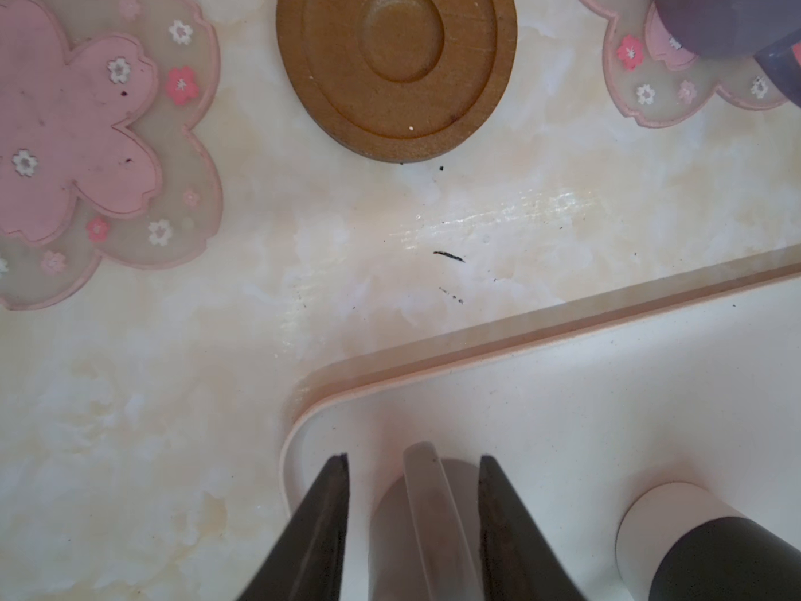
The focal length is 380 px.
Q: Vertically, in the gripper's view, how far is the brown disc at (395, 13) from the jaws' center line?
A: Up 4.0 in.
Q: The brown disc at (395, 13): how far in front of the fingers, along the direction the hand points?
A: 5.7 in.
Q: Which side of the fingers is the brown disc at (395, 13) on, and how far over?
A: Left 0.3 in.
